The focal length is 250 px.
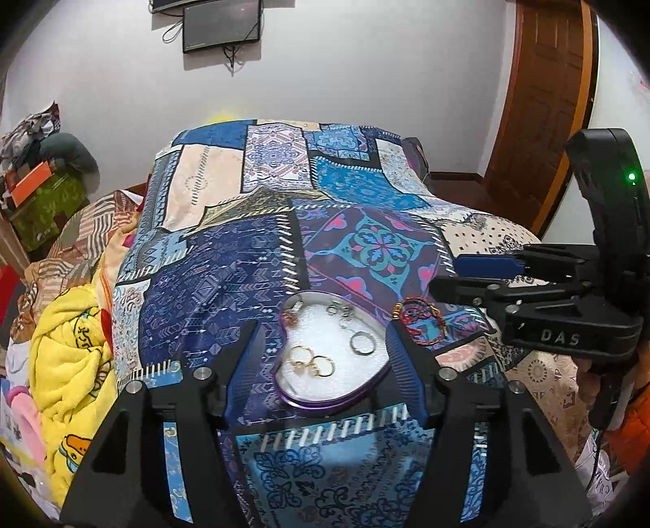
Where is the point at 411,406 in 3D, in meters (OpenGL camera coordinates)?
(0.031, -0.052, -0.075)

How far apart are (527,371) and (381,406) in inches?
7.02

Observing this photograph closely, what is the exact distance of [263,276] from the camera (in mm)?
259

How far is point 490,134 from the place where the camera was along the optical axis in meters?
1.619

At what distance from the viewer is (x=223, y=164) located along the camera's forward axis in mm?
550

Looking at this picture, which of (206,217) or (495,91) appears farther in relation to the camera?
(495,91)

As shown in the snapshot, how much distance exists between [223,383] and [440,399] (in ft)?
0.236

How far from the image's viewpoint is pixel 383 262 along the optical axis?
28.4 cm

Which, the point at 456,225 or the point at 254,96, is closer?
the point at 456,225

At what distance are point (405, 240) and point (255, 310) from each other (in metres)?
0.205

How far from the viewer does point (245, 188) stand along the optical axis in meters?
0.525

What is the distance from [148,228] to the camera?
401 millimetres

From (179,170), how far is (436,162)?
1.867 meters

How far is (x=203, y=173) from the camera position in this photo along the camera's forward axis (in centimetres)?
51.1

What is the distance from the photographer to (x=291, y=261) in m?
0.274

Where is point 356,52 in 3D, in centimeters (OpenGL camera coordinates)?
(17.3, 119.9, -104.6)

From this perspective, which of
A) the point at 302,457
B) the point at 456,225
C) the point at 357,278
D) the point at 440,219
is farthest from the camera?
the point at 440,219

